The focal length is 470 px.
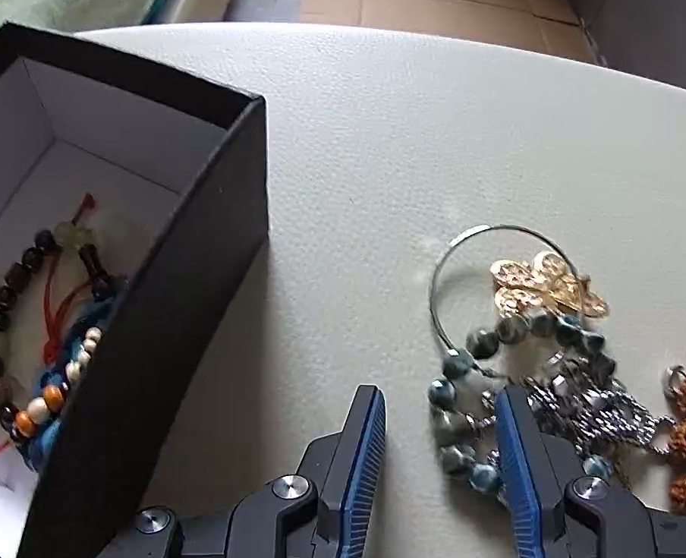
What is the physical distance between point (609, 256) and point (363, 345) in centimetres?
9.9

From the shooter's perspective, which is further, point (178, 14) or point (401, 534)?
point (178, 14)

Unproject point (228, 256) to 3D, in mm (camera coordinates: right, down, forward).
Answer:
(-30, -6, 119)

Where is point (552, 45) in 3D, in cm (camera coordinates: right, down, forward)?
(45.3, -53.9, 88.8)

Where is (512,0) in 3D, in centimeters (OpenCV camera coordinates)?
(38.6, -69.4, 95.0)

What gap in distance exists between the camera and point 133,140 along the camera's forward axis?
12.9cm

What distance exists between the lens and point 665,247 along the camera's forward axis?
158 mm

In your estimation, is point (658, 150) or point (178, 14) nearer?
point (658, 150)

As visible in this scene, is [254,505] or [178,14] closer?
[254,505]

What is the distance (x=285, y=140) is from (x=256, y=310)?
6.3cm

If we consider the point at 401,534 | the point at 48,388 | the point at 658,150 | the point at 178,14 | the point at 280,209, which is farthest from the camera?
the point at 178,14

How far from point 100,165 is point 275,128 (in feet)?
0.218

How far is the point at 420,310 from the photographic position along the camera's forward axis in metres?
0.141

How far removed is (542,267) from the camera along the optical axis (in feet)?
0.486

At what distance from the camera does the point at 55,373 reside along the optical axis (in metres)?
0.104

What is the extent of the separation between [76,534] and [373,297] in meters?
0.105

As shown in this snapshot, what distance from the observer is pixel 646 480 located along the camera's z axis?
12.0cm

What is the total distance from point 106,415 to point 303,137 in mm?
118

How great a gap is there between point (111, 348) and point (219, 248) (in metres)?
0.041

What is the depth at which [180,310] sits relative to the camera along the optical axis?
0.327 feet

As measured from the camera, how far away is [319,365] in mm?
132

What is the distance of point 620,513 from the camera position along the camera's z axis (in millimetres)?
62

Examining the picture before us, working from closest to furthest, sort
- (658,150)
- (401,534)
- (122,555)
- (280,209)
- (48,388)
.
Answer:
(122,555) < (48,388) < (401,534) < (280,209) < (658,150)
